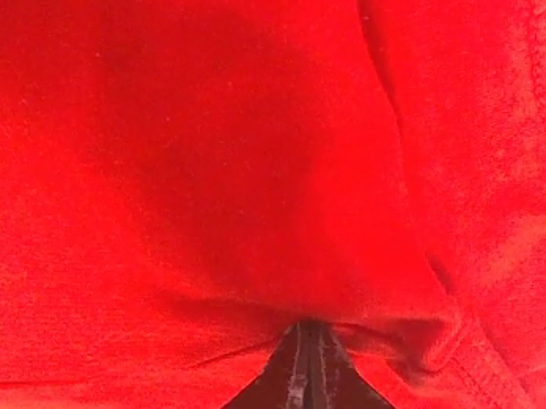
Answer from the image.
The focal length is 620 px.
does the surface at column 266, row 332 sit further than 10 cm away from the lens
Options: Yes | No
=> Yes
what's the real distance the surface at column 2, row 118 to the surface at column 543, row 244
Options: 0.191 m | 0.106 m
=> 0.106 m
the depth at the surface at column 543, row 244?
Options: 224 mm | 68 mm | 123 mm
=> 123 mm
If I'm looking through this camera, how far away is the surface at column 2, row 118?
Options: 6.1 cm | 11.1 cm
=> 11.1 cm
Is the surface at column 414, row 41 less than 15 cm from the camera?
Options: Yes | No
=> Yes
